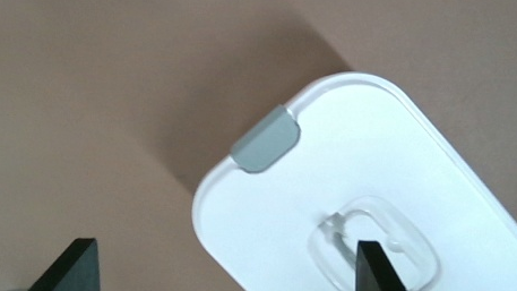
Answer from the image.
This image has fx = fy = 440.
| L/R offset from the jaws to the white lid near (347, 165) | Right by 9.4 cm. |
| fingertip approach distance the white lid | 23.1 cm. |
